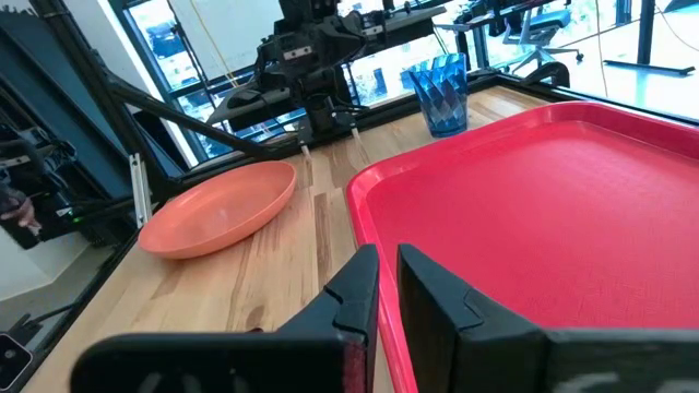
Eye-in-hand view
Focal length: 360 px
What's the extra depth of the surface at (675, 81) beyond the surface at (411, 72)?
Approximately 1.8 meters
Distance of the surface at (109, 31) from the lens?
Approximately 2.9 meters
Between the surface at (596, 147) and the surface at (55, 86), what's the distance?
Approximately 3.2 meters
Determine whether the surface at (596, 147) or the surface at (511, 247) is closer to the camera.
The surface at (511, 247)
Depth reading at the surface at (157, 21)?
Approximately 3.0 meters
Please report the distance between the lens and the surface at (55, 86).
Approximately 2.5 meters
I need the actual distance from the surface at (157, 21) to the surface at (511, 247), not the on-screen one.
Approximately 3.6 meters
